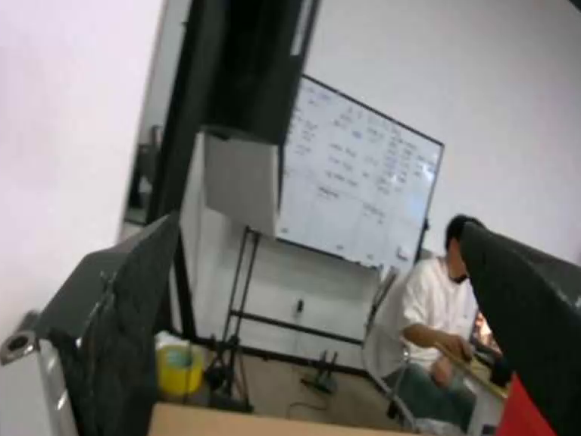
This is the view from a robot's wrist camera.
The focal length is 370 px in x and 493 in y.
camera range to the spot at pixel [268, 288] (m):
3.10
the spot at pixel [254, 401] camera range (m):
2.54
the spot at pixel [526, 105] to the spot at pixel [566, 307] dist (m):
4.29
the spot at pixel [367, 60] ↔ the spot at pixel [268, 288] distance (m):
1.63
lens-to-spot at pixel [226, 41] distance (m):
0.76
